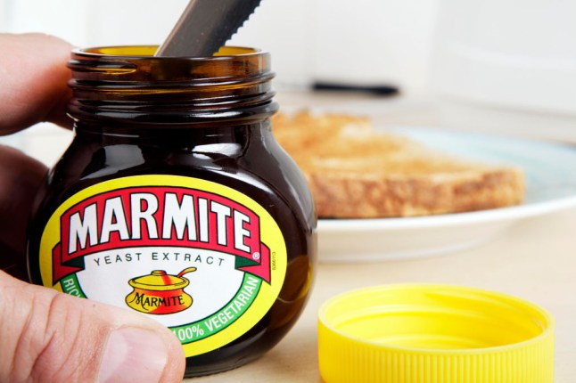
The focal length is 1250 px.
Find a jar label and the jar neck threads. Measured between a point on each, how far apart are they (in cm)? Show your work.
Jar label: at (168, 254), depth ≈ 28.4 cm
Jar neck threads: at (171, 87), depth ≈ 27.9 cm
Offset in the image plane ≈ 3.7 cm
Depth offset = 28.4 - 27.9 = 0.5 cm
Total distance = √(offset in the image plane² + depth offset²) = √(3.7² + 0.5²) = 3.7 cm
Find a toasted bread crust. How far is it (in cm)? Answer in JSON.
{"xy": [388, 172], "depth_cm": 42.6}
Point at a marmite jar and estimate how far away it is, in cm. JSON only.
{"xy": [178, 201], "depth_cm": 28.3}
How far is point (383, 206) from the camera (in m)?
0.414
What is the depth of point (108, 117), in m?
0.284
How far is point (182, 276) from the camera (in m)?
0.285
